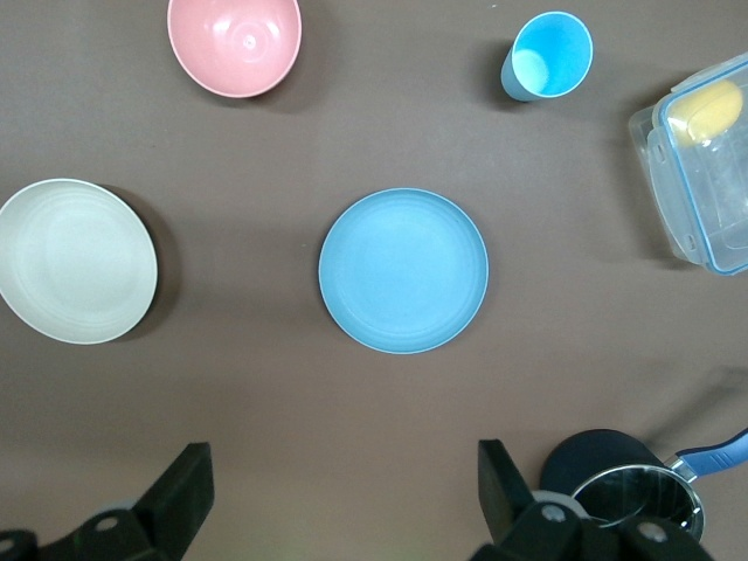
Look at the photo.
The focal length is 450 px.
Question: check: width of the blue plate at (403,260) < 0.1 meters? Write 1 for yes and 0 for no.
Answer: 0

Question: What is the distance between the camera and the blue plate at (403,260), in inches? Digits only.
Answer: 21.7

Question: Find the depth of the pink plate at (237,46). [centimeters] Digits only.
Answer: 49.8

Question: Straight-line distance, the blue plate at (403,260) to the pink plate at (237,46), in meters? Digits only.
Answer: 0.305

